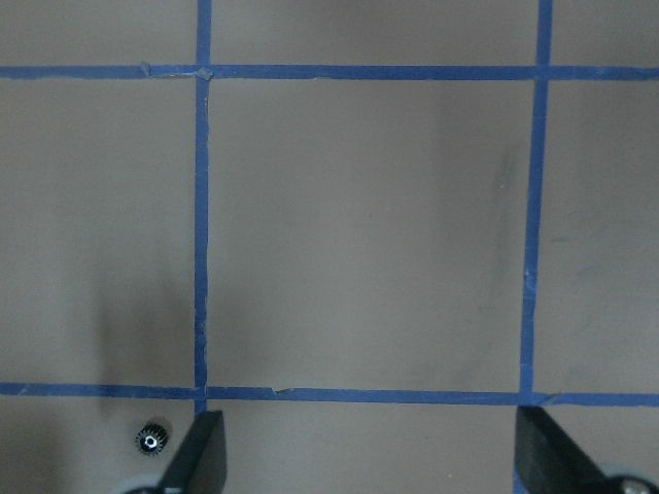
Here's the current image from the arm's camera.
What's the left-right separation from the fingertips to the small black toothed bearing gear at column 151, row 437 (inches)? The left/right displacement of the small black toothed bearing gear at column 151, row 437 relative to the tool tip is 5.9 inches to the left.
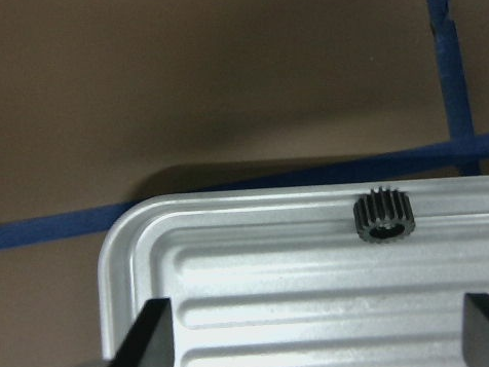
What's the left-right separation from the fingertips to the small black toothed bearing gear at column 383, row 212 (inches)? The left/right displacement of the small black toothed bearing gear at column 383, row 212 relative to the tool tip is 1.0 inches to the right.
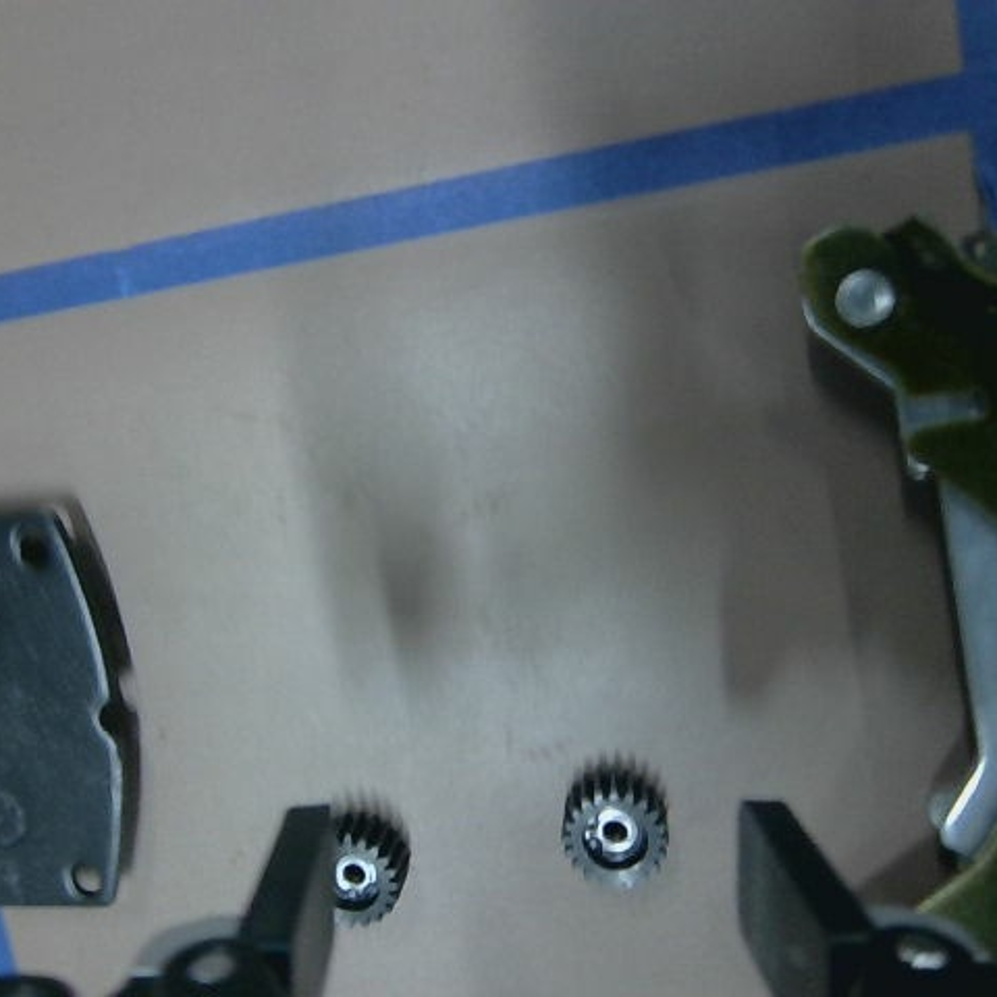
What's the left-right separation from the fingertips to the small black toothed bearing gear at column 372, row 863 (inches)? The left/right displacement of the small black toothed bearing gear at column 372, row 863 relative to the tool tip is 1.2 inches to the left.
